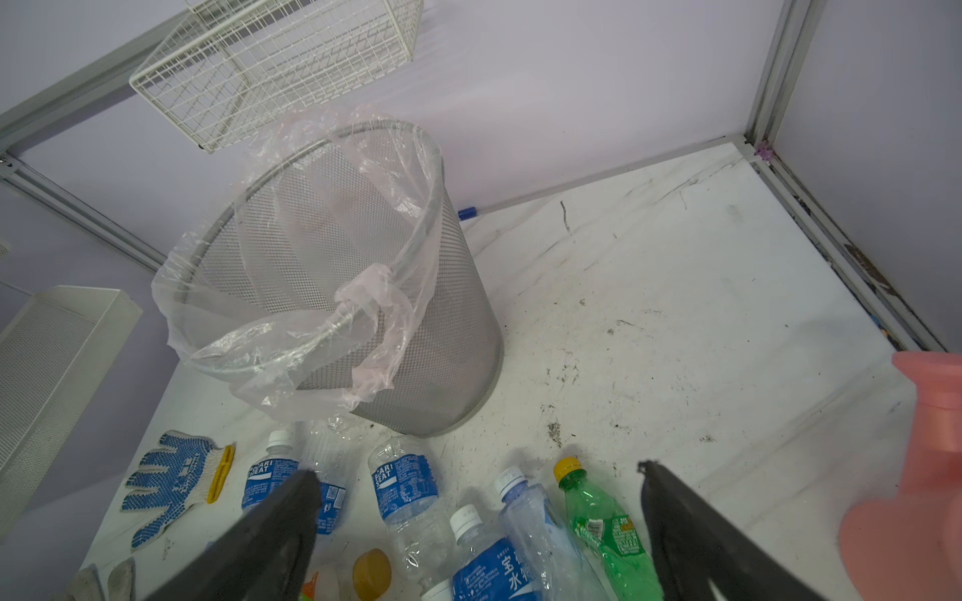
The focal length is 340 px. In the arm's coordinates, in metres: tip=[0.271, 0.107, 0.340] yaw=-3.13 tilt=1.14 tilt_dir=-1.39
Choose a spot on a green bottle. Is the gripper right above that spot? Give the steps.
Green bottle: pixel (599, 520)
Going straight down, the gripper lands at: (582, 534)
Error right in the image ≈ 0.014 m
Error up in the image ≈ 0.010 m
Image right, in the arm's axes = (cos(yaw), sin(yaw)) = (cos(-3.13), sin(-3.13)) = (-1.000, -0.012)
Image up, in the arm's axes = (-sin(yaw), cos(yaw)) = (0.012, -1.000)
Move = error right * image right + error up * image up = 0.014 * (-1.000, -0.012) + 0.010 * (0.012, -1.000) = (-0.014, -0.010) m
Goal = tip + move = (0.271, 0.107) + (-0.014, -0.010) = (0.257, 0.097) m
Length of the move = sqrt((-0.014)^2 + (-0.010)^2) = 0.017 m
Lined up (within 0.02 m)? 0.017 < 0.02, so yes
